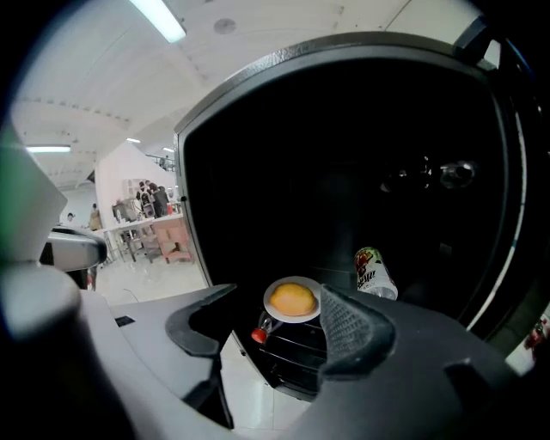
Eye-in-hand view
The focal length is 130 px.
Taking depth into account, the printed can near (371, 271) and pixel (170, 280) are 93.4 inches apart.
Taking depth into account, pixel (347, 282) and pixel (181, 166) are 21.0 inches apart.
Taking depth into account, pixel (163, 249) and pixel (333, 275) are 104.5 inches apart.
